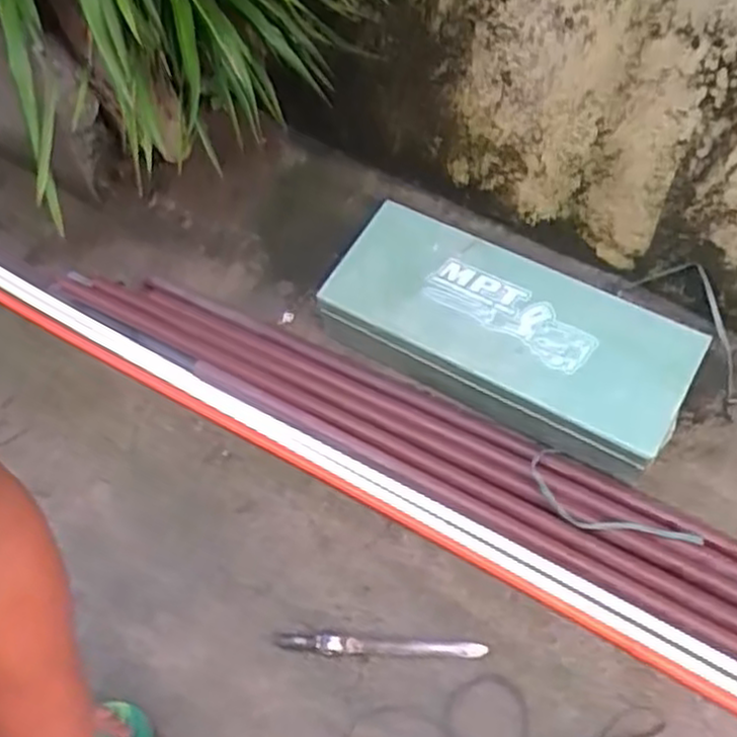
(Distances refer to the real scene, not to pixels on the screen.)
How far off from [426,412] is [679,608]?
1.817ft

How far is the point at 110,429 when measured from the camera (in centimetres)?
152.2

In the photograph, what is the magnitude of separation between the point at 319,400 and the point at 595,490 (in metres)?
0.545

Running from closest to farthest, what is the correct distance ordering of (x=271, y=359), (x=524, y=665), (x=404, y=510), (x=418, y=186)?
(x=524, y=665) → (x=404, y=510) → (x=271, y=359) → (x=418, y=186)

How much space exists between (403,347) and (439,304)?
0.347 ft

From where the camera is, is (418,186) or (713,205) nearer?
(713,205)

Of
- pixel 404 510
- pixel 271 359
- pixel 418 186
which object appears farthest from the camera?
pixel 418 186

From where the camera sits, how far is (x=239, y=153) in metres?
1.714

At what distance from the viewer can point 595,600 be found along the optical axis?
1.309m

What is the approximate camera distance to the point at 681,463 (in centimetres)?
144.1

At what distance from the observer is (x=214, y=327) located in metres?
1.593

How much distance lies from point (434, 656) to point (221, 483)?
1.608 ft

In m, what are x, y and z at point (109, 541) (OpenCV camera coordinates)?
(-0.466, 0.311, 1.391)

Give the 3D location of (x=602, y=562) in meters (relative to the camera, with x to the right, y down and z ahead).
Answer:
(0.404, 0.335, 1.331)

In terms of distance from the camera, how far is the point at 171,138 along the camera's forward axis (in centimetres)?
166.6

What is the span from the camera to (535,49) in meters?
1.385

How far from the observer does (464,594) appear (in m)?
1.328

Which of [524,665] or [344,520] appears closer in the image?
[524,665]

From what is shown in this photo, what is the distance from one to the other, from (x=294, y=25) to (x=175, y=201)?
1.538 feet

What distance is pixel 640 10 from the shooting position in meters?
1.229

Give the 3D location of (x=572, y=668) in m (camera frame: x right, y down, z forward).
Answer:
(0.334, 0.492, 1.263)

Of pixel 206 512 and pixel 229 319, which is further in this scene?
pixel 229 319

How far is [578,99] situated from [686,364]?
51.2cm
